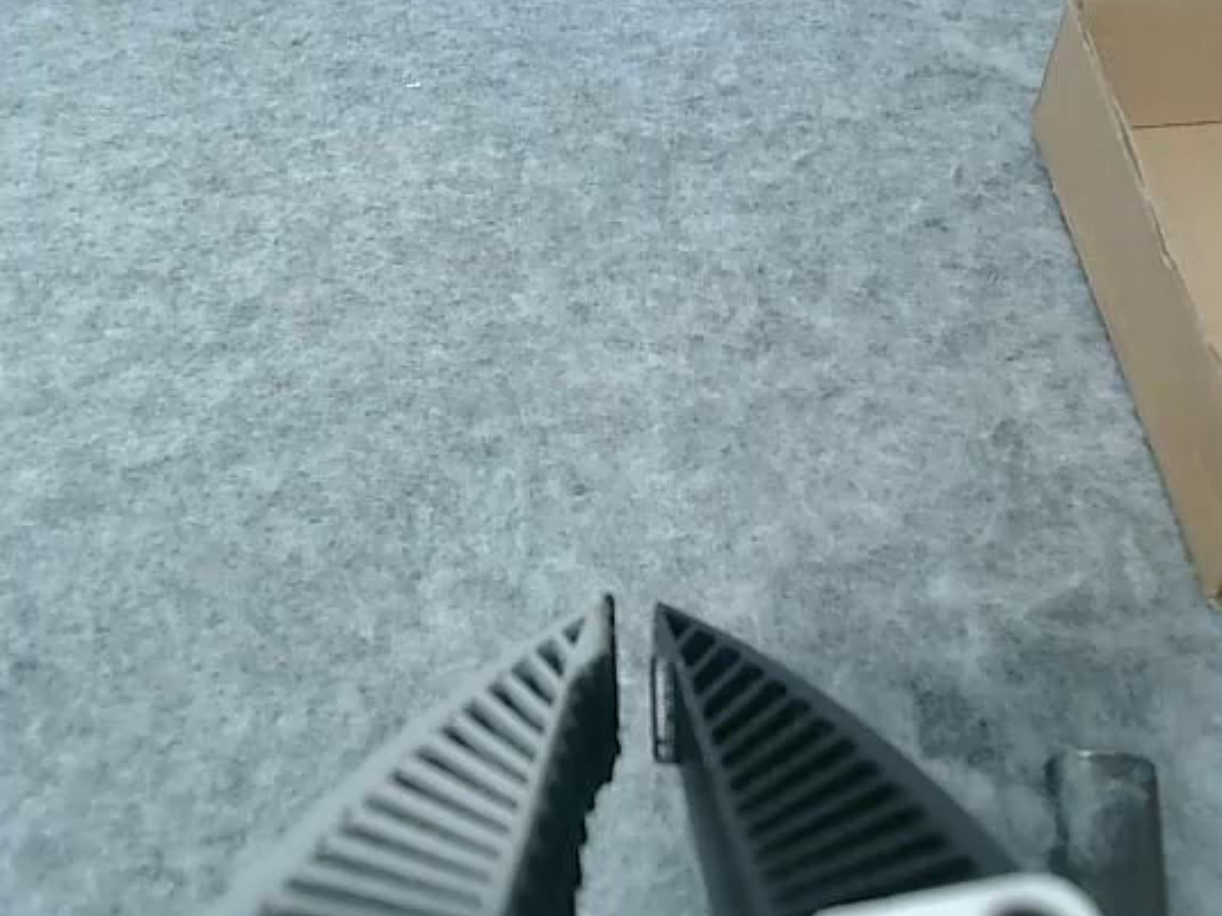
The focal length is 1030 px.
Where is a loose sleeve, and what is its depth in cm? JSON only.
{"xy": [1108, 816], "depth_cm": 17.3}
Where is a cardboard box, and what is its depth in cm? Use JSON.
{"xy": [1136, 247], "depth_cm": 22.0}
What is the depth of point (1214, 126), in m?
0.28
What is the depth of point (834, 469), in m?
0.21
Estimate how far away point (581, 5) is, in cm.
28.3
